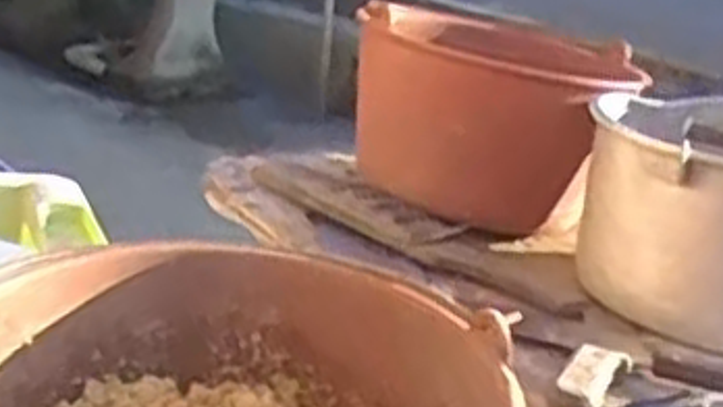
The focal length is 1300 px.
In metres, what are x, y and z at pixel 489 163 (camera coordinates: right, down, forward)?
(0.109, -0.035, 1.122)

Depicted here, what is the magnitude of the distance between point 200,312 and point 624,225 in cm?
38.4

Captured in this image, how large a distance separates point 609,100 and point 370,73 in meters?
0.207

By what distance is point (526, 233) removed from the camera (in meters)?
1.167

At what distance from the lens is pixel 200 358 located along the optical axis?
810mm

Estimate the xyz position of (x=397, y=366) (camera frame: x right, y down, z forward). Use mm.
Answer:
(21, 97, 780)

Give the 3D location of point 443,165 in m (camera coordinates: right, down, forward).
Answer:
(0.071, -0.033, 1.135)

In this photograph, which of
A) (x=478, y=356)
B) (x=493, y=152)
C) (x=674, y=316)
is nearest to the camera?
(x=478, y=356)

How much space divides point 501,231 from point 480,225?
0.081 ft

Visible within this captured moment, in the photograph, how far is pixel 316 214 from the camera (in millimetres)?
1133

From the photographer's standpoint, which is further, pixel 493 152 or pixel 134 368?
pixel 493 152

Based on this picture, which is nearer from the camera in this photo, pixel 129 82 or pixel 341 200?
pixel 341 200

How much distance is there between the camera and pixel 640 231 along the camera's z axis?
1.005 m

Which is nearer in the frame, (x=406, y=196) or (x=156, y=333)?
(x=156, y=333)

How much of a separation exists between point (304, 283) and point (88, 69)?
2.207 m

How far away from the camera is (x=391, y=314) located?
0.788 meters

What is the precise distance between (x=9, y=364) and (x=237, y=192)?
446 millimetres

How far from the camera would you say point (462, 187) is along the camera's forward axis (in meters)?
1.130

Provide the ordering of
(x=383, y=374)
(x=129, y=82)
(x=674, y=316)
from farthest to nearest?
(x=129, y=82) → (x=674, y=316) → (x=383, y=374)

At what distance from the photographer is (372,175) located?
1145mm

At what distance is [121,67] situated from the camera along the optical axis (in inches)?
114.28

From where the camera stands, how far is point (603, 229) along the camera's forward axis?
1076 mm

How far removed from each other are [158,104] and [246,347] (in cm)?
212.9
